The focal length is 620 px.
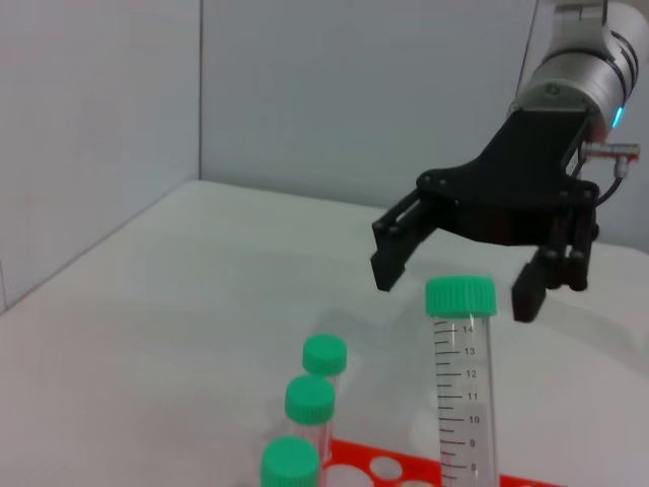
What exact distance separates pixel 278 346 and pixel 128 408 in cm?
12.9

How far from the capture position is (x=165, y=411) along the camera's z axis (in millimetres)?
415

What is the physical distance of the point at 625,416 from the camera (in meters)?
0.46

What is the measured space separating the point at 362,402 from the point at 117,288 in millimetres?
248

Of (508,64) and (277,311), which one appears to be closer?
(277,311)

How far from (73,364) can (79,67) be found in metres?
0.26

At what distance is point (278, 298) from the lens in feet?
1.86

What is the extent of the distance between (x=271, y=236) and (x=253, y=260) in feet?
0.21

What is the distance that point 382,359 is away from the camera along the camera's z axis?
0.49m

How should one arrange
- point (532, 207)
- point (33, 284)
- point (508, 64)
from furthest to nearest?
1. point (508, 64)
2. point (33, 284)
3. point (532, 207)

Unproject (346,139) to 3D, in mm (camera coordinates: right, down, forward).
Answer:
(37, -139, 803)

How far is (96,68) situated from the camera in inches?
22.29

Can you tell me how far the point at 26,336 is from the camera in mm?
474

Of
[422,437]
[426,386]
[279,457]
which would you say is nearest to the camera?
[279,457]

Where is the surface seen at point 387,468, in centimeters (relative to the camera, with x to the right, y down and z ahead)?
(3.6, 11.3, 31.6)

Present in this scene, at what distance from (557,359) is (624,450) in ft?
0.35

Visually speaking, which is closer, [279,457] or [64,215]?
[279,457]

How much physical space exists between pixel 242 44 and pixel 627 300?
0.53 meters

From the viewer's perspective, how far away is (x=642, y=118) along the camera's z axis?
74.7cm

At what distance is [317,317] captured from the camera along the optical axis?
1.790 ft

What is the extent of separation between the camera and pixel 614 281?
26.79 inches

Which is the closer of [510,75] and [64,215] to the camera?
[64,215]

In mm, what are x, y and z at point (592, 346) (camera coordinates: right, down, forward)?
(242, 88, 549)
